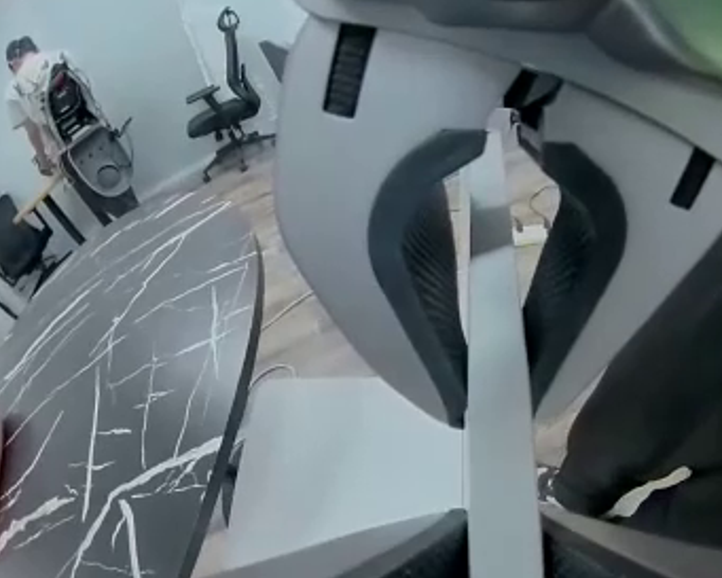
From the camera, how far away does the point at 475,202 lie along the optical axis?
131mm

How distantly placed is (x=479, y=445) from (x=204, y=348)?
31.5 cm

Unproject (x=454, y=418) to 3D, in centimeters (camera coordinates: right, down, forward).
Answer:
(3.0, 4.4, 9.9)

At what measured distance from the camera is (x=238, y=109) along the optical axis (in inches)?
95.83

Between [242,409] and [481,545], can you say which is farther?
[242,409]

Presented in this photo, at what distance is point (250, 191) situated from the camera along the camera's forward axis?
2.262 meters

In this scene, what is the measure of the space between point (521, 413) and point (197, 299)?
0.384 metres

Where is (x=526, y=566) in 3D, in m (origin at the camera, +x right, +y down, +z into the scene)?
(0.029, 0.057, 0.044)

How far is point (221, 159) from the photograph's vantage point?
2907 mm

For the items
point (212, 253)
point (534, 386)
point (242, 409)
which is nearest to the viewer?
point (534, 386)

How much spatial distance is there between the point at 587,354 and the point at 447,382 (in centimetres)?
4.8

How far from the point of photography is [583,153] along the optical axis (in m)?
0.071

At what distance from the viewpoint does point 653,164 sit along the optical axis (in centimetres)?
6.3

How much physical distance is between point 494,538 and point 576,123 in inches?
4.28

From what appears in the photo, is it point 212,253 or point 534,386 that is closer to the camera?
point 534,386

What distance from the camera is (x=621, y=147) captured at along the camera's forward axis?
0.220ft

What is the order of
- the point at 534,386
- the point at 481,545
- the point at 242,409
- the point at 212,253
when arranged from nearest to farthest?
the point at 481,545
the point at 534,386
the point at 242,409
the point at 212,253

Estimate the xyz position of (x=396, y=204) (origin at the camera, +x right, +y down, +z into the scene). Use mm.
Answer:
(9, -23, 89)

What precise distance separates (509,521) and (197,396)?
301mm

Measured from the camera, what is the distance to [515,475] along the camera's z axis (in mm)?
63

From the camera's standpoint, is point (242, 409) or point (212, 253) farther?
point (212, 253)

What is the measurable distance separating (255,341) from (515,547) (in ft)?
0.992

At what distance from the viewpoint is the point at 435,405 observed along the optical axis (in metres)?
0.107
